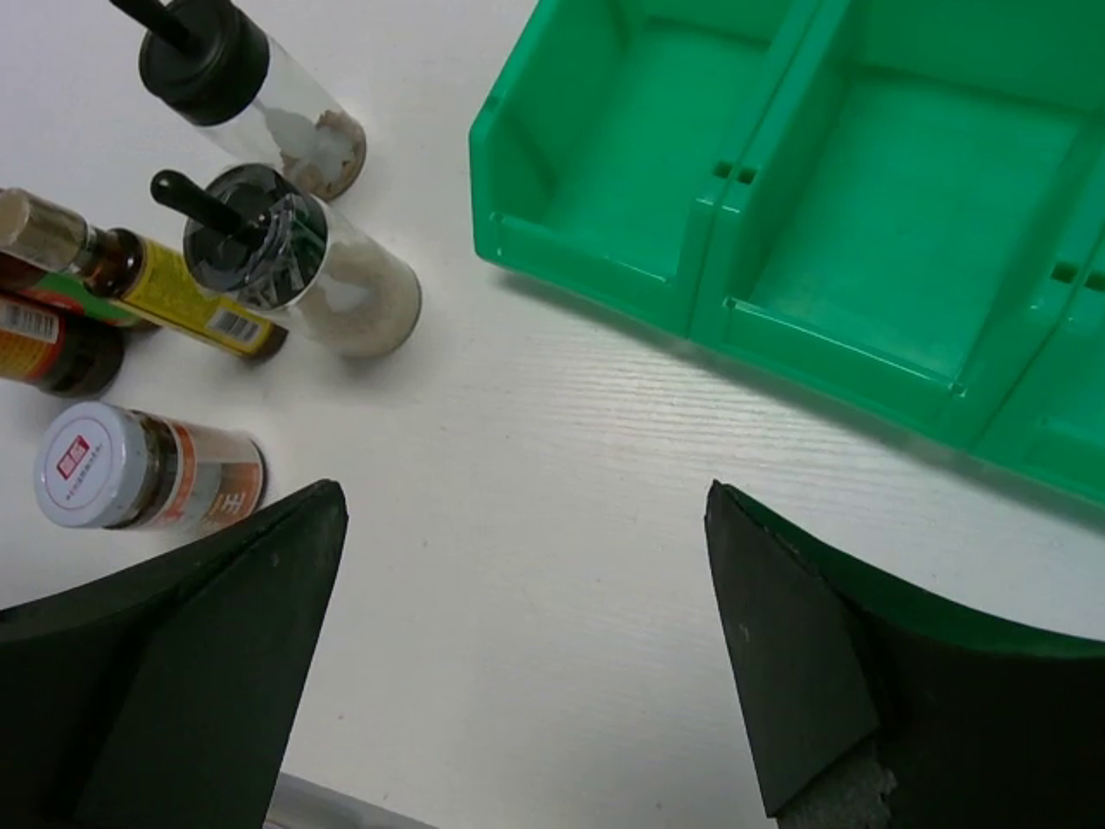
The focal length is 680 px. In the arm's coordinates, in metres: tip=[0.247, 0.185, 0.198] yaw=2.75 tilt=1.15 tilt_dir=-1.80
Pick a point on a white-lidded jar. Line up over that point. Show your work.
White-lidded jar: pixel (116, 467)
Where the gripper would land: (671, 546)
Gap right in the picture ≈ -0.239 m
Gap up in the picture ≈ 0.033 m
Picture right, in the arm's axes = (cos(yaw), sin(yaw)) = (cos(2.75), sin(2.75)) = (-0.924, 0.382)
Picture up, in the arm's axes = (-sin(yaw), cos(yaw)) = (-0.382, -0.924)
Move = gap right · picture right + gap up · picture up = -0.239 · (-0.924, 0.382) + 0.033 · (-0.382, -0.924) = (0.208, -0.122) m
Target = tip + move = (0.247, 0.185) + (0.208, -0.122) = (0.455, 0.063) m
Distance to move = √(0.208² + (-0.122)²) = 0.241 m
Lined up before the move (within 0.02 m)? 0.241 ≥ 0.02, so no
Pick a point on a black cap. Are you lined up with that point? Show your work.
Black cap: pixel (209, 82)
Where the gripper would land: (671, 546)
Gap right in the picture ≈ -0.195 m
Gap up in the picture ≈ 0.217 m
Picture right, in the arm's axes = (cos(yaw), sin(yaw)) = (cos(2.75), sin(2.75)) = (-0.924, 0.382)
Picture up, in the arm's axes = (-sin(yaw), cos(yaw)) = (-0.382, -0.924)
Move = gap right · picture right + gap up · picture up = -0.195 · (-0.924, 0.382) + 0.217 · (-0.382, -0.924) = (0.097, -0.275) m
Target = tip + move = (0.247, 0.185) + (0.097, -0.275) = (0.344, -0.090) m
Distance to move = √(0.097² + (-0.275)²) = 0.292 m
Lined up (within 0.02 m)? 0.292 ≥ 0.02, so no
